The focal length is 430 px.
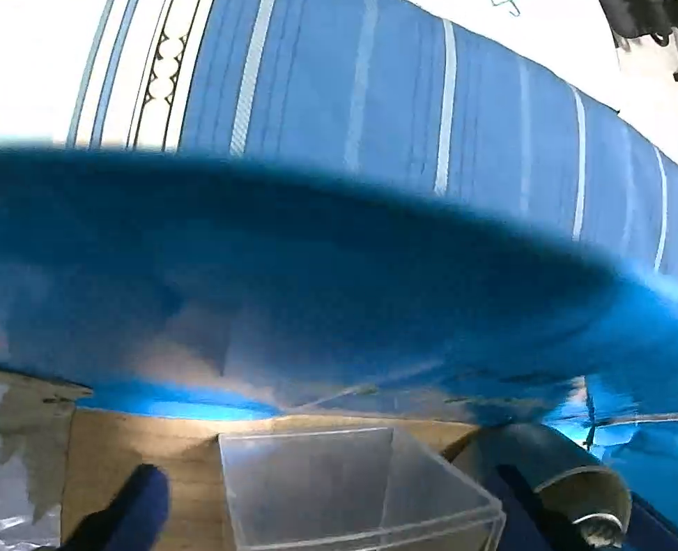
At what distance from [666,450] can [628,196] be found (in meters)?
0.133

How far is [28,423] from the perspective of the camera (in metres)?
0.111

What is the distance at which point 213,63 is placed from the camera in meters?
0.143

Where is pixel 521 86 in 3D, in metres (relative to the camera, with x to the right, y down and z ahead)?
(0.085, -0.091, 0.175)

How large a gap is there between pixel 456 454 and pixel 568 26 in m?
0.725

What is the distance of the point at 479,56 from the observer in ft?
0.557

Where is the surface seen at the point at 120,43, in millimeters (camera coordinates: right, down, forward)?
(-81, -93, 133)

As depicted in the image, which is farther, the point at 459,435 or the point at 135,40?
the point at 459,435

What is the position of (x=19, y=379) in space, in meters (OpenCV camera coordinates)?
(-0.102, 0.029, 0.106)

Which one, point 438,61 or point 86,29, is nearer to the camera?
point 86,29

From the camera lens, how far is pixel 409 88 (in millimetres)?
161

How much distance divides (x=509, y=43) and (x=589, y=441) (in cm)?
55.7

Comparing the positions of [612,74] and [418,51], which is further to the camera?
[612,74]

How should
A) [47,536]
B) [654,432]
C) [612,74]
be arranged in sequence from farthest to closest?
[612,74], [654,432], [47,536]

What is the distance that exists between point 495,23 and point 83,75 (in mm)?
581

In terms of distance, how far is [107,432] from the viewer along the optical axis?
13.3 centimetres

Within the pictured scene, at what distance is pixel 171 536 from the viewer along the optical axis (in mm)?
142

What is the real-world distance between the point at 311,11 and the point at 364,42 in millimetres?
25

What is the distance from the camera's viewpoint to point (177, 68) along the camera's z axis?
14.0 centimetres

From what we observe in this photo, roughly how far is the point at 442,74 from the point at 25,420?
0.206 metres

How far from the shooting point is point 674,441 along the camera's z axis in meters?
0.144

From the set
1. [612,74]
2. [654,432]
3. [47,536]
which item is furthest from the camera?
[612,74]

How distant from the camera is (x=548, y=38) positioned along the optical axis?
0.545 metres
